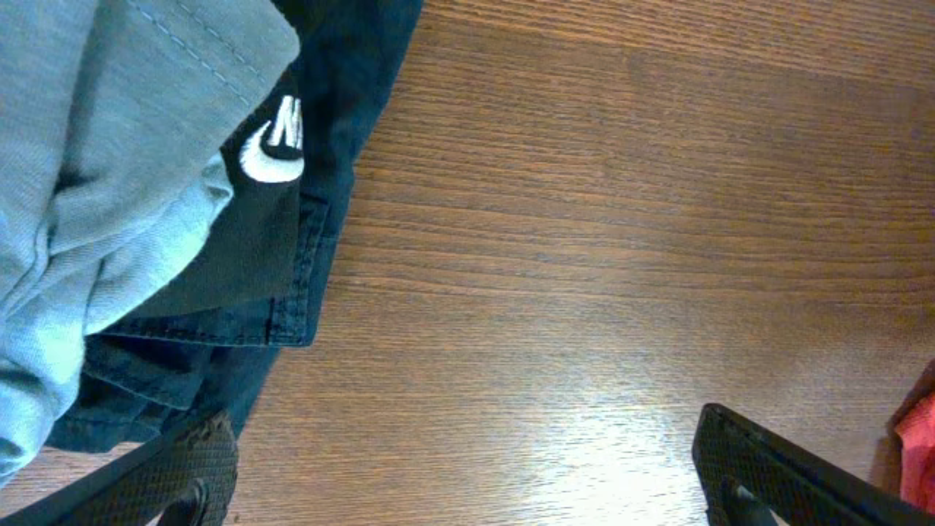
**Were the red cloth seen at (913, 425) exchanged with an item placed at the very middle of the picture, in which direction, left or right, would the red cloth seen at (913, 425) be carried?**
left

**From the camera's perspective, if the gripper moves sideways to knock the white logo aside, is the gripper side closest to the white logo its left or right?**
left

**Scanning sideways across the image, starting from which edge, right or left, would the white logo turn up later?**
right

